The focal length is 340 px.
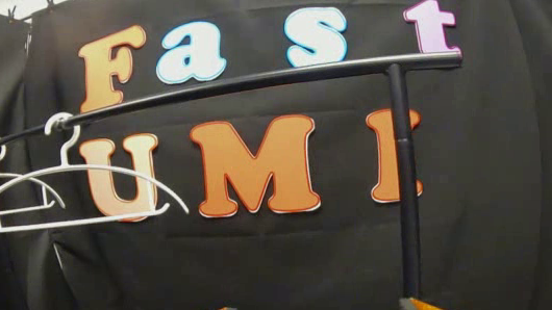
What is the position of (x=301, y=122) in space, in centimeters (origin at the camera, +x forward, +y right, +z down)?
(103.1, 7.9, -11.6)

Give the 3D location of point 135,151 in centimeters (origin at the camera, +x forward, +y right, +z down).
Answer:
(105.5, -47.3, -1.7)

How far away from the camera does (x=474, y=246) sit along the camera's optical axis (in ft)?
3.103

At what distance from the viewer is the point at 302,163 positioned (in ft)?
3.368

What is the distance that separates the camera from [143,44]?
1097 millimetres

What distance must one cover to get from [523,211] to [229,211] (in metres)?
1.020

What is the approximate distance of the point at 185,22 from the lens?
110.3 cm

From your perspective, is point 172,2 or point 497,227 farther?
point 172,2

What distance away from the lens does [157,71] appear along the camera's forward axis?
3.572 feet

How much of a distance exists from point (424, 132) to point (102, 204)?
1.137 m

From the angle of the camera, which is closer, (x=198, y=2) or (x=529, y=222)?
(x=529, y=222)

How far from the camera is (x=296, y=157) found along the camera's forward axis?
1.028m

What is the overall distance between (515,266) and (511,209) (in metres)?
0.252

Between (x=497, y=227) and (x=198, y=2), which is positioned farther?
(x=198, y=2)

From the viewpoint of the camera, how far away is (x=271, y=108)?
104.7cm

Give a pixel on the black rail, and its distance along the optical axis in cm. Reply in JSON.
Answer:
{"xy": [244, 83], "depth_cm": 38.5}

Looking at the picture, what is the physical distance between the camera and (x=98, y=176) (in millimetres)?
1074

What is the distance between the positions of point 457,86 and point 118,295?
4.906 ft
